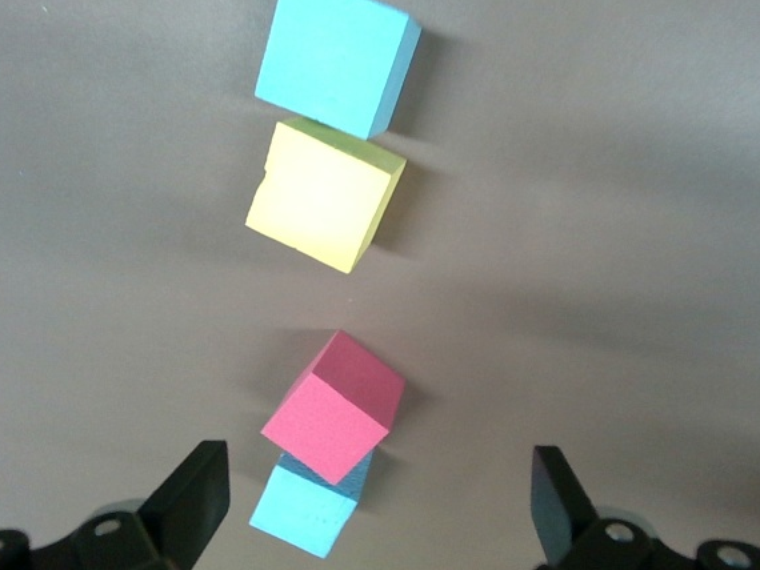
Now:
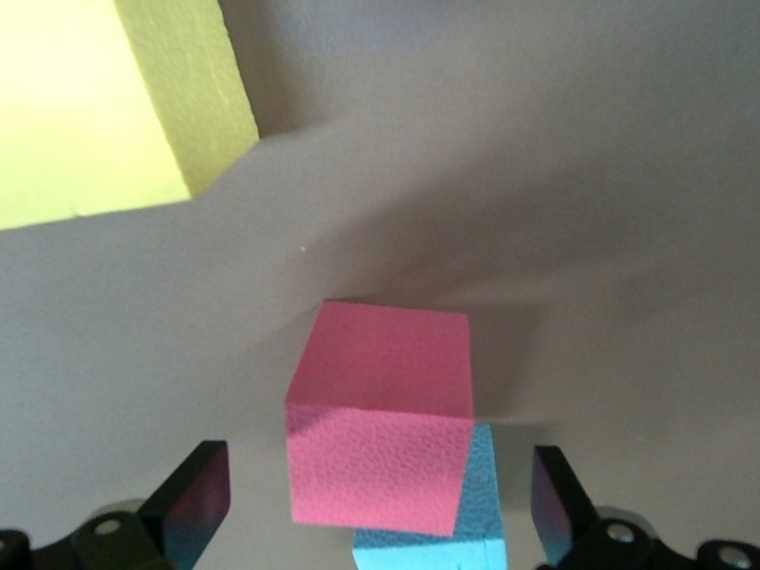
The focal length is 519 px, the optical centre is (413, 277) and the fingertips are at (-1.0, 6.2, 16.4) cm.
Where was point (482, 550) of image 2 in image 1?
[341, 503]
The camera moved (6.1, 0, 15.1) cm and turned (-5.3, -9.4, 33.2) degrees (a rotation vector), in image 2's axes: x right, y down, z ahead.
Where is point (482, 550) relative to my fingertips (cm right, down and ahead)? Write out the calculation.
Same point in image 1: (341, 503)
Lens distortion: small
Corrected for the turn = (341, 503) rotated by (5.3, 9.4, -33.2) degrees = (542, 431)
Shift in y = 431 - 550 = -119 px
Pixels from centre = 431 - 277 = 154 px
Depth = (focal length × move down - pixels from centre × move ahead) / shift = (519 × 0 - 154 × 15.1) / (-119) = (0 - 2325.4) / (-119) = -2325.4 / (-119) = 19.5 cm
Right of the camera = (x - centre x) × depth / focal length = (482 - 413) × 19.5 / 519 = 2.6 cm
Down from the camera = (y - centre y) × depth / focal length = (550 - 277) × 19.5 / 519 = 10.3 cm
From the fingertips = (right, down, depth) - fingertips = (2.6, 10.3, 19.5) - (-1.0, 6.2, 16.4) = (3.6, 4.1, 3.1) cm
Between the fingers? no
